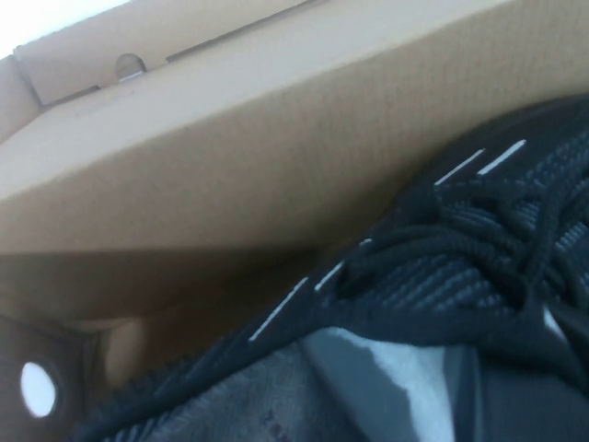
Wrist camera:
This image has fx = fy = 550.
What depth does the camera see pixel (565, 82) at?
213 millimeters.
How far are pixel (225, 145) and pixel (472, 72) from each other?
92 millimeters.
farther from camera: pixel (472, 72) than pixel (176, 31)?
No.
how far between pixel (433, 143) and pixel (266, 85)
77 millimeters.
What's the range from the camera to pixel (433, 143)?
226 millimeters.
